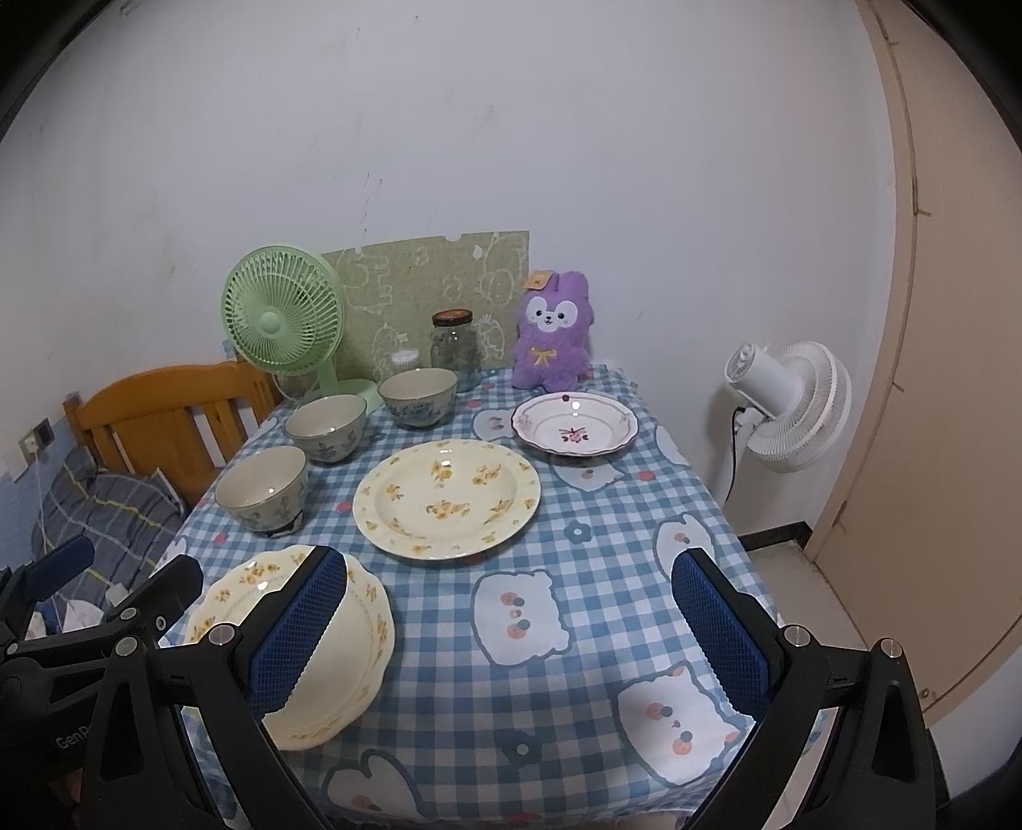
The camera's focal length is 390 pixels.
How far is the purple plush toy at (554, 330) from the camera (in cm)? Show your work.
True size: about 12.0 cm
Edges: (518, 327), (586, 334)
Size in the image = sqrt((586 - 518)^2 + (334 - 327)^2) = 68 px
Depth = focal length * true size / size in the image = 390 * 12.0 / 68 = 68.8 cm
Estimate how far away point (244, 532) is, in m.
0.405
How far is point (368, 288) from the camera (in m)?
0.686
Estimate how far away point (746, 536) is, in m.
1.152
